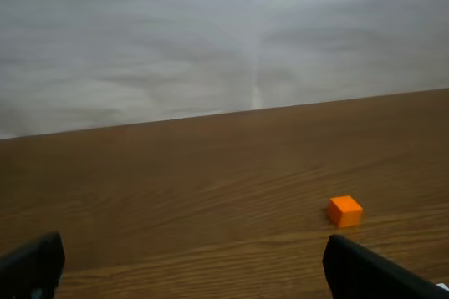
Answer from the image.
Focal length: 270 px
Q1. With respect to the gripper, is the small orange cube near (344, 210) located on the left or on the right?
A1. right

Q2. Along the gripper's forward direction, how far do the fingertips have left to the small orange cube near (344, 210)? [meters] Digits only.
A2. 0.19

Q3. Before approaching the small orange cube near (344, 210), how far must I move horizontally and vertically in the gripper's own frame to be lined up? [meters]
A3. 0.17 to the right; 0.13 down

